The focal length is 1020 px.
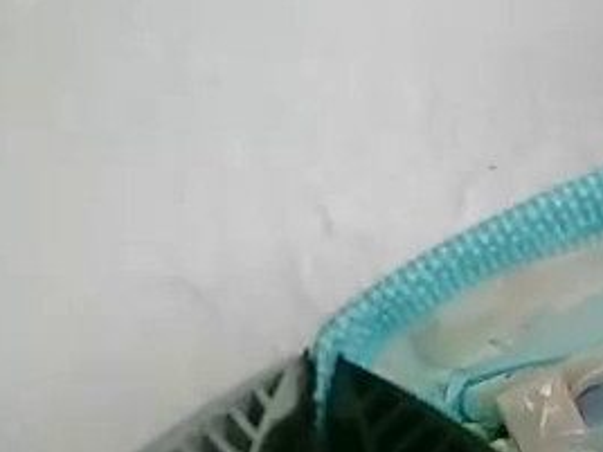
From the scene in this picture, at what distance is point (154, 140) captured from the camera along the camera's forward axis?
33.5cm

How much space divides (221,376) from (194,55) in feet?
0.349

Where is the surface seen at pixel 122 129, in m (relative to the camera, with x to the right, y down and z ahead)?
(-0.059, -0.032, 0.339)

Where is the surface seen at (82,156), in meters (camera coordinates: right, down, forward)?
(-0.072, -0.023, 0.340)

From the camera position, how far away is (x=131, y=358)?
318 millimetres

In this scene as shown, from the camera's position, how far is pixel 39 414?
1.050 ft

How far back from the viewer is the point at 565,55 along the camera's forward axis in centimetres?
30.9

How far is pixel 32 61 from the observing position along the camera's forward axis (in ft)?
1.157

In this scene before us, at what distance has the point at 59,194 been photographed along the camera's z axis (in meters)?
0.338

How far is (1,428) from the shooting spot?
1.055 feet

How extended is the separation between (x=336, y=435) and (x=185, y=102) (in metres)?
0.225

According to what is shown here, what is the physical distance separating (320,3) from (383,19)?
0.073 ft

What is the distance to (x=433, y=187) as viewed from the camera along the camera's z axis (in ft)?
1.013

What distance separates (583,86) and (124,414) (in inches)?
6.69

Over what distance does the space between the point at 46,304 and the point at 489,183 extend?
0.144 m

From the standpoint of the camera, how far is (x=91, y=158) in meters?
0.339

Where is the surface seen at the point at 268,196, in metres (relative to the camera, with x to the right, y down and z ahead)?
(-0.010, -0.009, 0.321)
